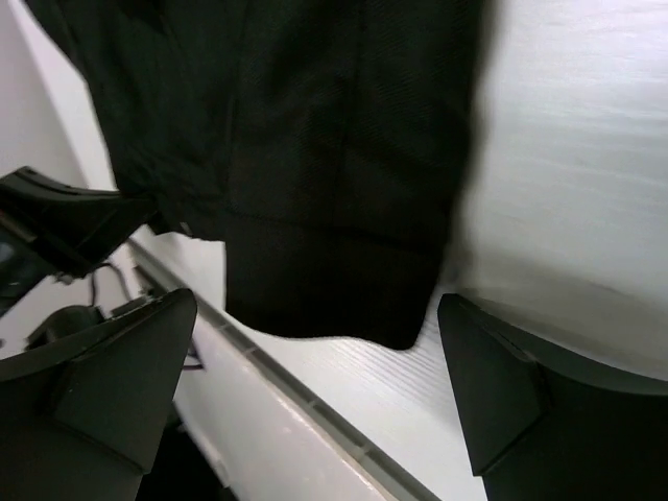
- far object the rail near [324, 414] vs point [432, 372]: The rail near [324, 414].
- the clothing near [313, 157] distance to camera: 4.8 in.
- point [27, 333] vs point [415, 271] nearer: Point [415, 271].
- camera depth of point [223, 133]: 8.5 in.
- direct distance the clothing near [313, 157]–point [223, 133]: 4.4 in.
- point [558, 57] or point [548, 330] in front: Point [558, 57].
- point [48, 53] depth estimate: 20.7 in.
